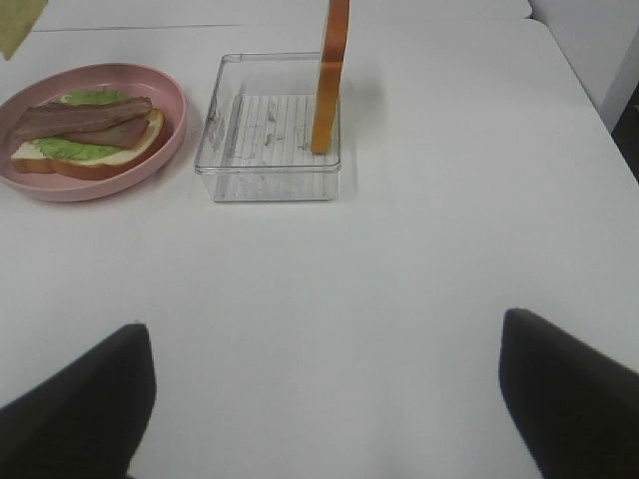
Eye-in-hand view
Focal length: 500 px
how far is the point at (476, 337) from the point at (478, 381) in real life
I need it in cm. 3.5 centimeters
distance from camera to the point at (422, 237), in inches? 17.5 inches
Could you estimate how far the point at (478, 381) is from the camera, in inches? 14.0 inches
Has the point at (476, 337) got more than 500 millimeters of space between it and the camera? no
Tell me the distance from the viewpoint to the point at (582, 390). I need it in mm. 88 millimeters
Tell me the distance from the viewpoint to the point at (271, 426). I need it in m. 0.341 meters
